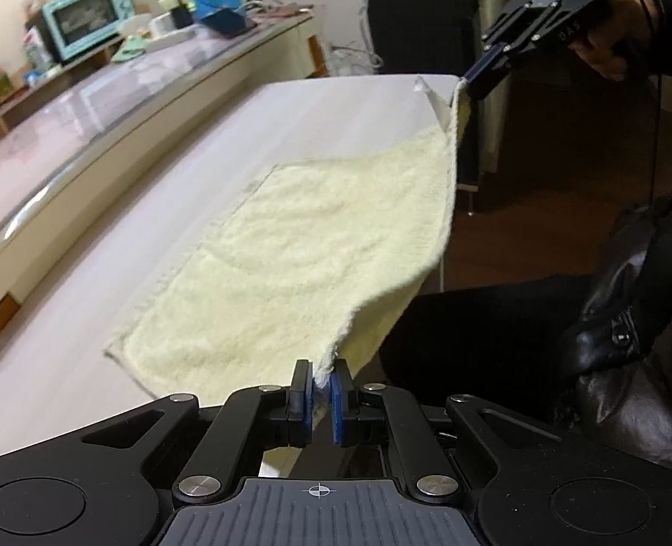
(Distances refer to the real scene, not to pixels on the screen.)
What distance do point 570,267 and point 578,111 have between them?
1159 mm

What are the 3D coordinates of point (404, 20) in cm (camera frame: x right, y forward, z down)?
(17.9, 86.1, -62.9)

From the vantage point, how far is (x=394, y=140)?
0.43m

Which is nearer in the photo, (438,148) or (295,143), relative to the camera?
(438,148)

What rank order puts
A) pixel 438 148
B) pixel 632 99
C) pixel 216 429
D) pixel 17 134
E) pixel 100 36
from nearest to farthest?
1. pixel 216 429
2. pixel 438 148
3. pixel 17 134
4. pixel 100 36
5. pixel 632 99

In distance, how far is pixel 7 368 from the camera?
0.983ft

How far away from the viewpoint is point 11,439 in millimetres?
238

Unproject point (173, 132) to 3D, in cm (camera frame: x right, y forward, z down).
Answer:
(-24.2, 54.6, -21.2)

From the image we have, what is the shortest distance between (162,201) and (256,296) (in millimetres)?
233

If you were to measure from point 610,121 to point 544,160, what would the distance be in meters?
0.64

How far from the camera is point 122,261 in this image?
37.9 centimetres

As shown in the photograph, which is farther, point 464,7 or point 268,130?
point 464,7

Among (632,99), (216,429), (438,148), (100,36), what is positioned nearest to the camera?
(216,429)

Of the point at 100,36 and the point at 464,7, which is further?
the point at 100,36

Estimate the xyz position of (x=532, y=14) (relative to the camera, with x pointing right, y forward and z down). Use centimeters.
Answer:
(17.1, 26.4, -21.9)

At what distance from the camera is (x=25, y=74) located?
1.23 meters

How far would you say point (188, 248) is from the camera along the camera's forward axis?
1.197ft

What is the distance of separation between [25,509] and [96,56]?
194.0cm

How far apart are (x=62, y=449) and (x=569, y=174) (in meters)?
1.67

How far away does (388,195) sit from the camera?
0.36m

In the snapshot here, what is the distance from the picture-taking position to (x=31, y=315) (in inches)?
13.83

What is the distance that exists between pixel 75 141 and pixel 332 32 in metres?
0.77

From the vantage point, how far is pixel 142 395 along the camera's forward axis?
25.4cm
